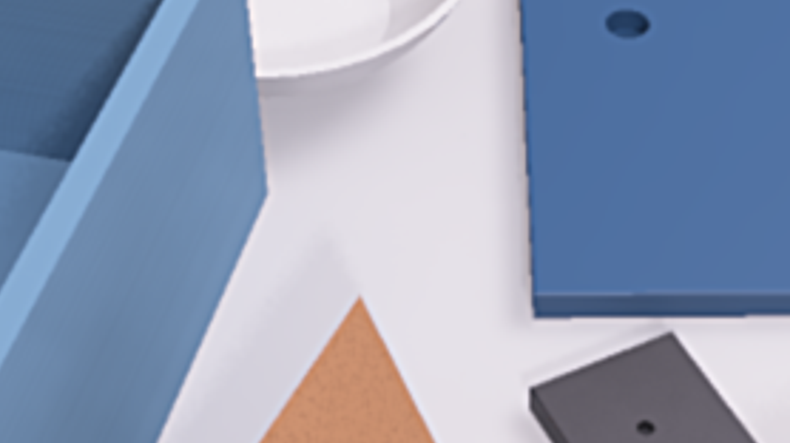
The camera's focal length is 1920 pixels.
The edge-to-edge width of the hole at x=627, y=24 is 1.4cm.
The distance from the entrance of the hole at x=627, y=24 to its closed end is 0.8cm.
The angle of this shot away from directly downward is 44 degrees.
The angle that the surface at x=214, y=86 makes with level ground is 90 degrees.
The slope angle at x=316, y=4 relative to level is 0 degrees.
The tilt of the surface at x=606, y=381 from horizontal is 0 degrees.
